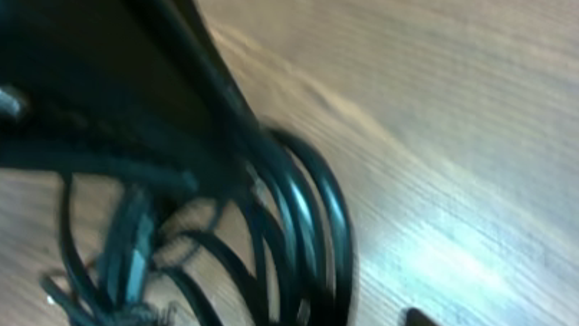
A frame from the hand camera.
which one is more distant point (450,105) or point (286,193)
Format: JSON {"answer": "point (450,105)"}
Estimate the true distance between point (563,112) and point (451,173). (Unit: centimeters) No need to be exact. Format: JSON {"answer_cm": 8}
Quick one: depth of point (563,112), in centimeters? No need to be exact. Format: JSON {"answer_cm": 30}
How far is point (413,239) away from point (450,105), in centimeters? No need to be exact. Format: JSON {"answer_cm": 9}
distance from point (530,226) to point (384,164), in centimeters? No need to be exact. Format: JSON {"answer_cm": 9}
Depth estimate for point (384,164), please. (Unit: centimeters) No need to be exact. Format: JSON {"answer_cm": 30}
